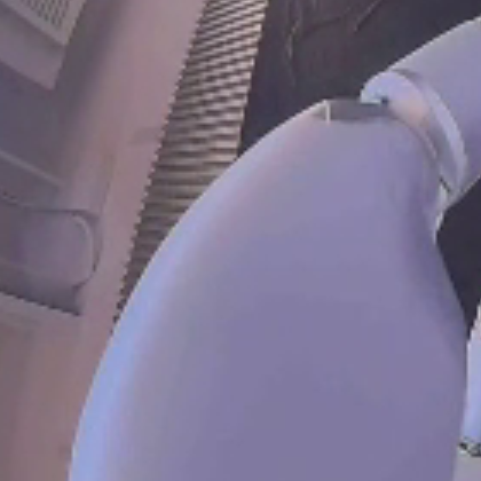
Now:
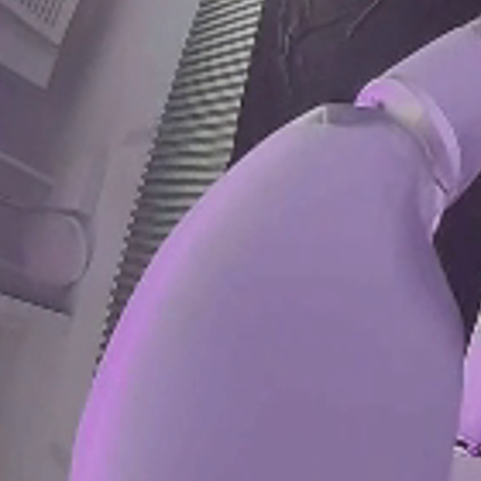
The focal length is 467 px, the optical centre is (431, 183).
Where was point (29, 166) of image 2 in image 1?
[36, 168]
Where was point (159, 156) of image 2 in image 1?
[166, 156]
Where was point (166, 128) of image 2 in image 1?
[173, 128]
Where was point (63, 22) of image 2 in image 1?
[69, 23]
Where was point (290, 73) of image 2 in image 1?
[295, 71]
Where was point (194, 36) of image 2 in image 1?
[199, 34]
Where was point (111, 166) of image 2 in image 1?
[118, 166]
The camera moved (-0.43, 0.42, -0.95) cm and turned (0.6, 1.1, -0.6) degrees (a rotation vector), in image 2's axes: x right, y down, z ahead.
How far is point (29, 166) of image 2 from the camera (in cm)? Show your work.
In image 1: (36, 168)
Lens distortion: too large to triangulate
Estimated depth ≈ 148.0 cm
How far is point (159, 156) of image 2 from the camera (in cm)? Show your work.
In image 1: (166, 156)
Lens distortion: too large to triangulate
Estimated depth ≈ 132.3 cm
